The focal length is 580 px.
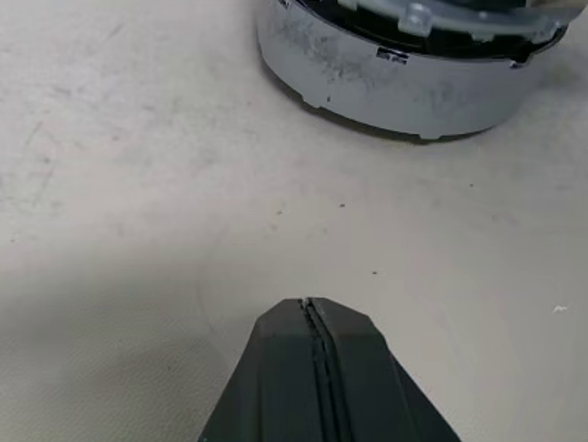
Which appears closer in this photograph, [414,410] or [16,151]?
[414,410]

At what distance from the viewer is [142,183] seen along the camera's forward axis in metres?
0.140

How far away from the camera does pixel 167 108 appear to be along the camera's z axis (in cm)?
15.9

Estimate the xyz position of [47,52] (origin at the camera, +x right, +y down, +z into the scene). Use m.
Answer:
(-0.070, -0.048, 0.166)

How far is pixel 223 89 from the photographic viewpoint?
169mm

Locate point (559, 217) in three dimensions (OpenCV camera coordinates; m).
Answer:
(0.071, -0.001, 0.162)

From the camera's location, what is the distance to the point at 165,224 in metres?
0.133

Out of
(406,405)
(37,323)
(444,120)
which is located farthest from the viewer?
(444,120)

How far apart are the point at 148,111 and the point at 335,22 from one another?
54 millimetres

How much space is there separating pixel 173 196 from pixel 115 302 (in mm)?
33

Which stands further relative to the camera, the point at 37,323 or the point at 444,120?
the point at 444,120

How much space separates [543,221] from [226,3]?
0.393 feet

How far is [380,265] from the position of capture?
137 mm

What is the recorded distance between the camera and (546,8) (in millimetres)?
151

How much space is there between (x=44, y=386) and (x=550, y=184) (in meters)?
0.143

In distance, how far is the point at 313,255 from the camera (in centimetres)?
13.5

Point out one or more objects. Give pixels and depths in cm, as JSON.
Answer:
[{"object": "motor housing", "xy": [403, 68], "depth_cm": 15.4}]

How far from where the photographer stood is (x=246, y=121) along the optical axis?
162 millimetres
